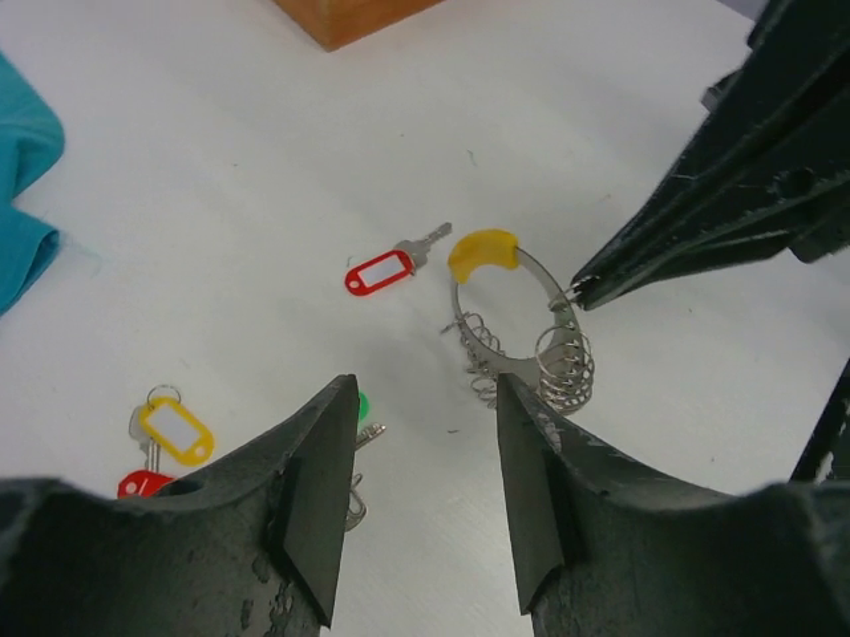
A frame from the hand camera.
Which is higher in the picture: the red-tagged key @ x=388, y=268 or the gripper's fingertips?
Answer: In the picture, the red-tagged key @ x=388, y=268 appears higher than the gripper's fingertips.
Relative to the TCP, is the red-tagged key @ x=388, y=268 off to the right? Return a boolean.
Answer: False
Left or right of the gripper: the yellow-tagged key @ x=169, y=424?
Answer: Left, I think.
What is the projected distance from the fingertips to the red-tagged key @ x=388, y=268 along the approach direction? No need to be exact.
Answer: About 17 centimeters.
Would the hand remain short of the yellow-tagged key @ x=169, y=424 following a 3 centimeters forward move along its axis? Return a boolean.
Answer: True
